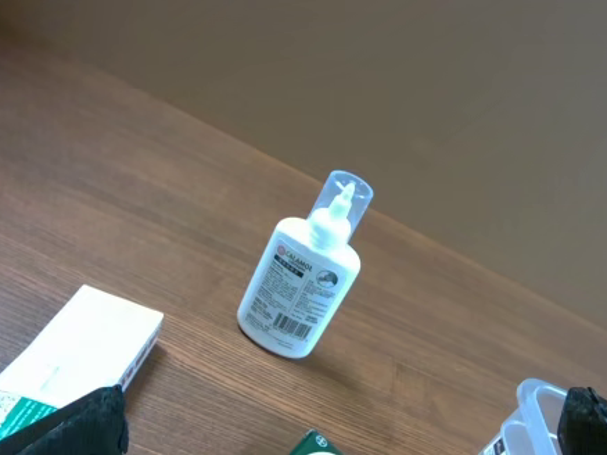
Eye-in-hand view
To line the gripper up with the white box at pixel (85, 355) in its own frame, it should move 13.6 centimetres to the left and 8.0 centimetres down.
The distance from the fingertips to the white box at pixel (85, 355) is 19.5 centimetres.
